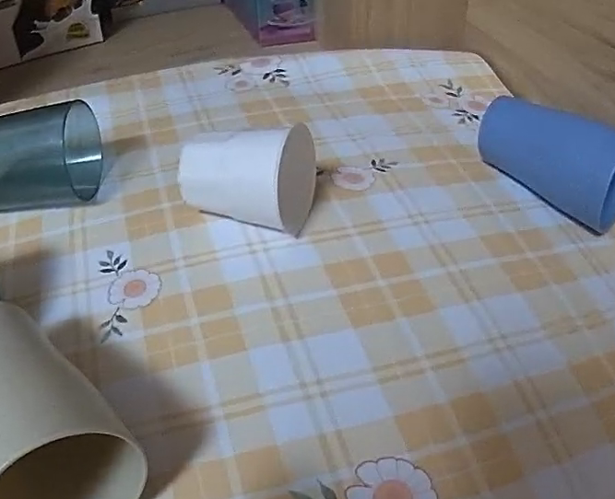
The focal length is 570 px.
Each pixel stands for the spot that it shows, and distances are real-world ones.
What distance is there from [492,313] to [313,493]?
0.145 m

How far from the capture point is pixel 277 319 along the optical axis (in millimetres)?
293

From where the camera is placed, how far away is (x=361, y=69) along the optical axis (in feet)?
1.685

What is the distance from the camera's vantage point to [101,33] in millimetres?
645

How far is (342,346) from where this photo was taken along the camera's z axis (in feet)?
0.920

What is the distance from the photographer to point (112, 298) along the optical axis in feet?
0.986

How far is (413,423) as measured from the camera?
0.817ft

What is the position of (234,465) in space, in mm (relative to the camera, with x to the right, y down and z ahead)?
(-30, 92, 230)

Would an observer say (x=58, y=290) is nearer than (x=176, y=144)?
Yes

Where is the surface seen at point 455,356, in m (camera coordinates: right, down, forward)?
(0.076, 0.052, 0.279)

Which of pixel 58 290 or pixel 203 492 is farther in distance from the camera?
pixel 58 290

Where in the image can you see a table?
(417, 350)

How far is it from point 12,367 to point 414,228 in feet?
0.807

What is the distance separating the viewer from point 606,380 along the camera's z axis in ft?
0.898

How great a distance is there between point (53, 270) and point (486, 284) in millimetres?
254

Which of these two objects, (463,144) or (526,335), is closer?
(526,335)

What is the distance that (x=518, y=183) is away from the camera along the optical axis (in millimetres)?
400

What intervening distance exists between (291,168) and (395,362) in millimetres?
119
